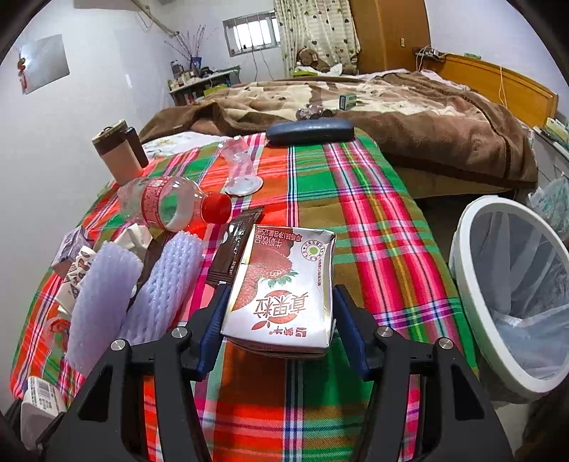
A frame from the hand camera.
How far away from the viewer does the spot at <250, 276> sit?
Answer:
10.9 cm
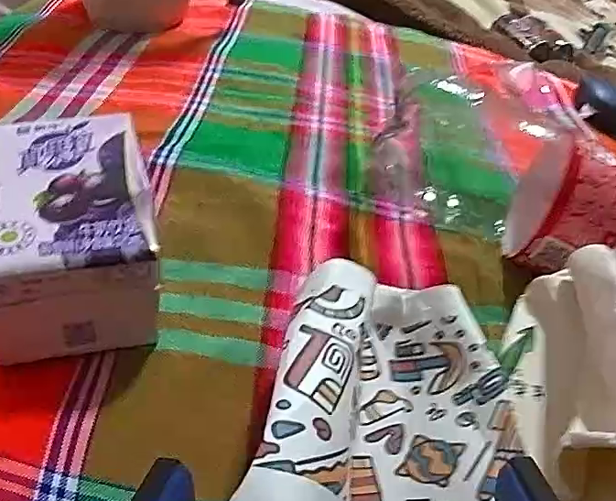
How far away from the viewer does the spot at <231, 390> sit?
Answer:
15.2 cm
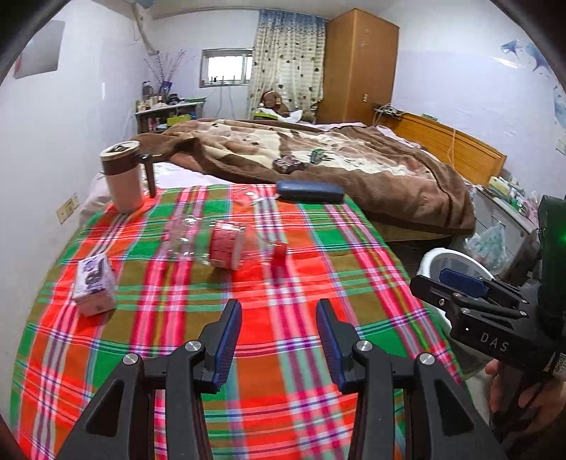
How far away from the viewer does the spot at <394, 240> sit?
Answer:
83.8 cm
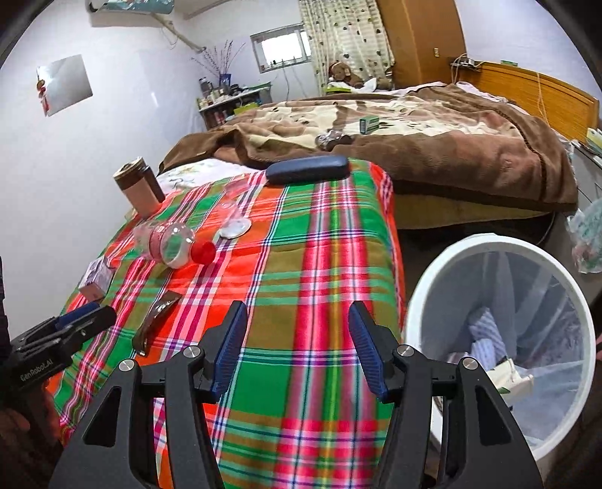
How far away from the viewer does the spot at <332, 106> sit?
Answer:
108.7 cm
